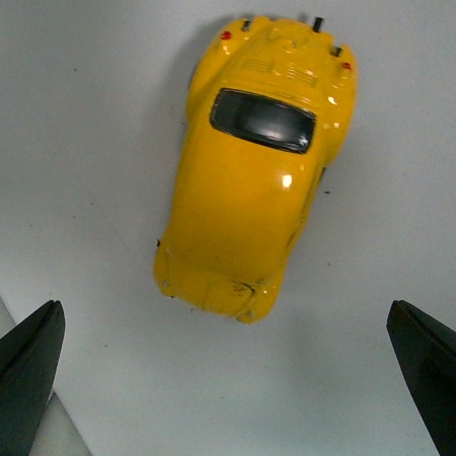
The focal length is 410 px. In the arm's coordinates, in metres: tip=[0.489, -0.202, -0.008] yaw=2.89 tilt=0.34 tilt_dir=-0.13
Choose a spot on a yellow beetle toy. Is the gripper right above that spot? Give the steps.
Yellow beetle toy: at (253, 172)
Where the gripper would land: (234, 263)
Gap right in the picture ~ 0.001 m
Gap up in the picture ~ 0.027 m
Picture right, in the arm's axes = (cos(yaw), sin(yaw)) = (cos(2.89), sin(2.89)) = (-0.969, 0.249)
Picture up, in the arm's axes = (-sin(yaw), cos(yaw)) = (-0.249, -0.969)
Move = gap right * picture right + gap up * picture up = 0.001 * (-0.969, 0.249) + 0.027 * (-0.249, -0.969) = (-0.008, -0.026) m
Target = tip + move = (0.489, -0.202) + (-0.008, -0.026) = (0.481, -0.228) m
Distance to move = sqrt((-0.008)**2 + (-0.026)**2) = 0.027 m
Lined up (within 0.02 m)? 0.027 >= 0.02, so no
